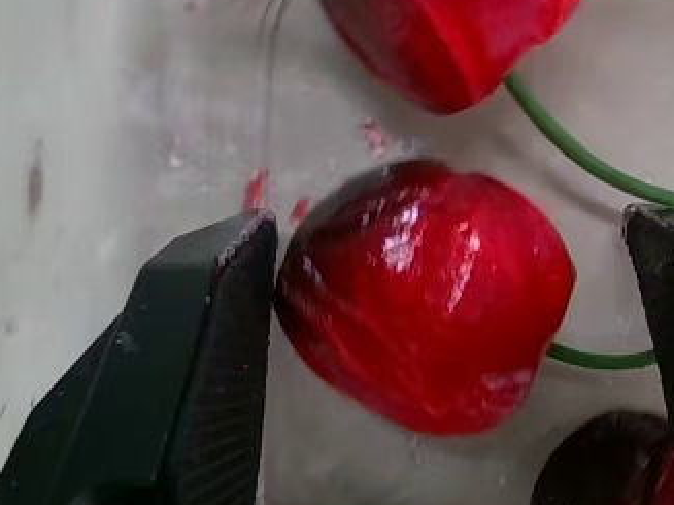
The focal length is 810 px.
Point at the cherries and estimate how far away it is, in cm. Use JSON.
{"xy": [423, 291], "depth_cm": 8.1}
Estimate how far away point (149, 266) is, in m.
0.088
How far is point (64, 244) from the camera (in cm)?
11.2
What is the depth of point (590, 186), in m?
0.104
